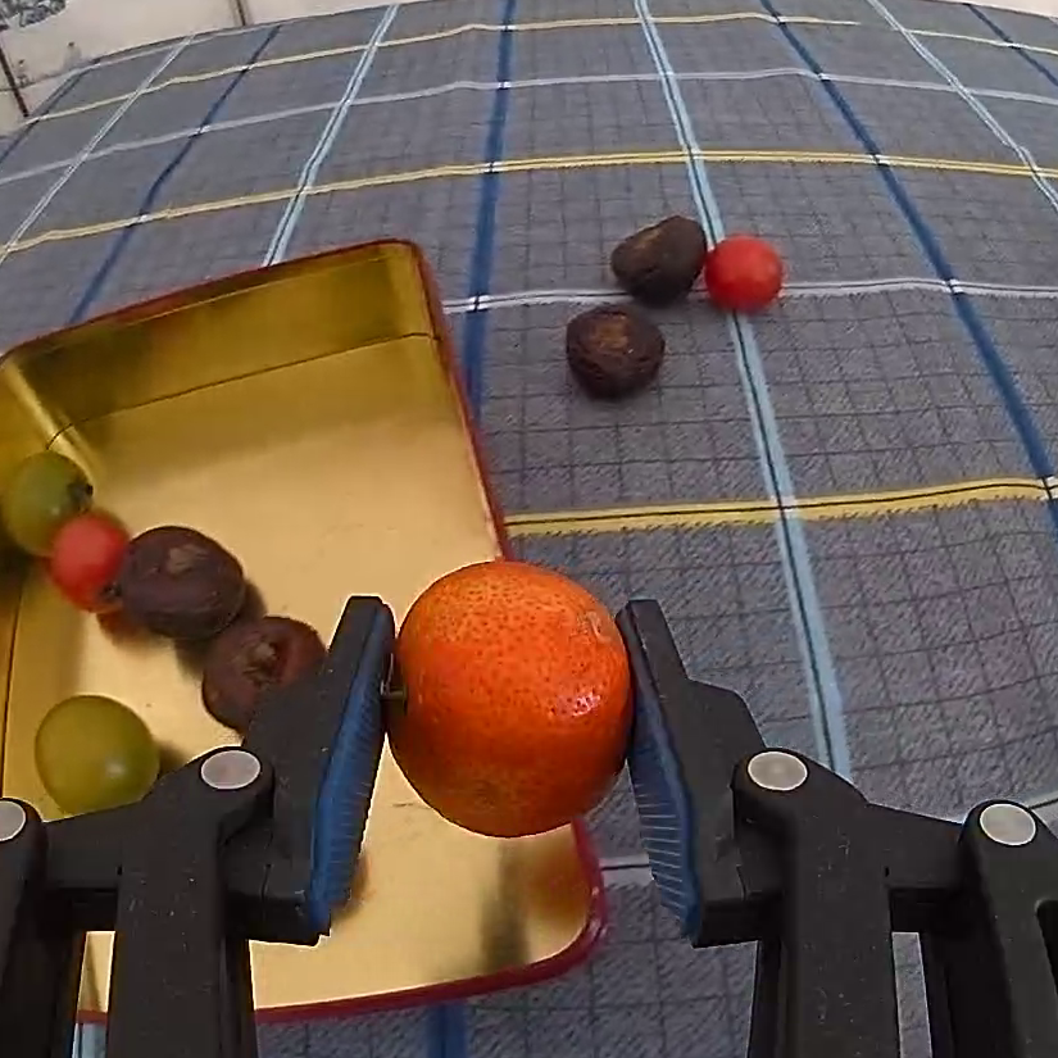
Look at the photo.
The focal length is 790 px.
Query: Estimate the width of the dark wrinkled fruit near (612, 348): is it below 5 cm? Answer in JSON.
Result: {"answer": true}
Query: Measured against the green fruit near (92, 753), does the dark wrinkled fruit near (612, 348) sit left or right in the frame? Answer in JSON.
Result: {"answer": "right"}
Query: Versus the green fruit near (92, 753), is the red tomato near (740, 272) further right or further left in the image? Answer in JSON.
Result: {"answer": "right"}
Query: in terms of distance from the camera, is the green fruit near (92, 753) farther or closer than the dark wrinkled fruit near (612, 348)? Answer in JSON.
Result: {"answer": "closer"}
